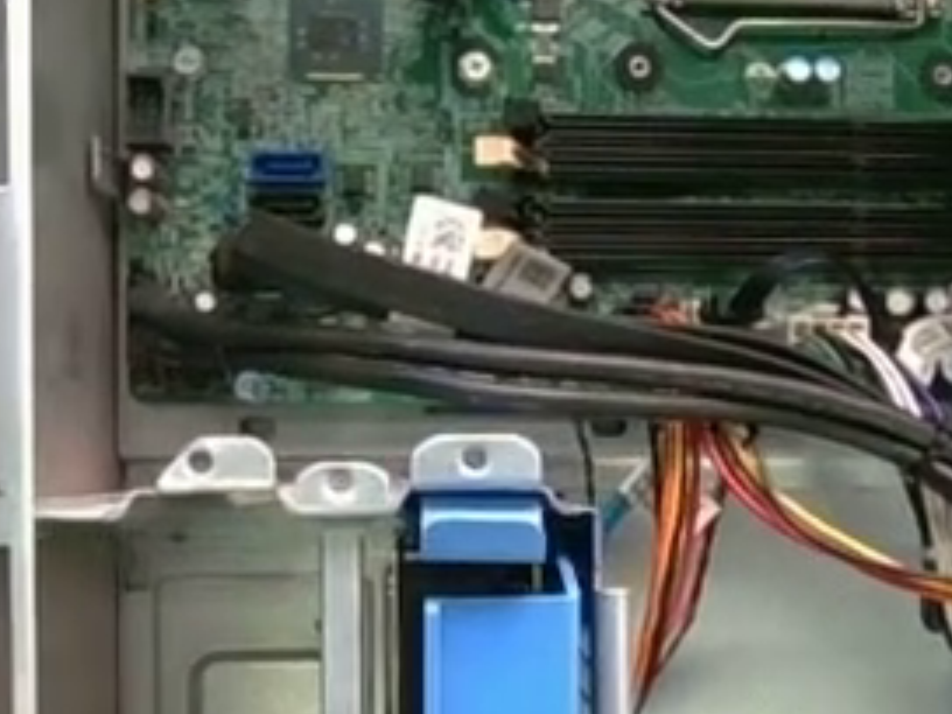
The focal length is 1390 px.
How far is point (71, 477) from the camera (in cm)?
27.1
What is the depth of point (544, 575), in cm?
20.0
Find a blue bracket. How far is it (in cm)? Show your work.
Pixel: (505, 659)
Opposite edges: (421, 647), (589, 640)
Size in the image = √((589 − 421)² + (647 − 640)²) = 168 px
Actual size ≈ 2.3 cm
Distance from the camera = focal length × actual size ÷ size in the image = 1390 × 2.3 ÷ 168 = 19.0 cm
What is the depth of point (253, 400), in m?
0.324
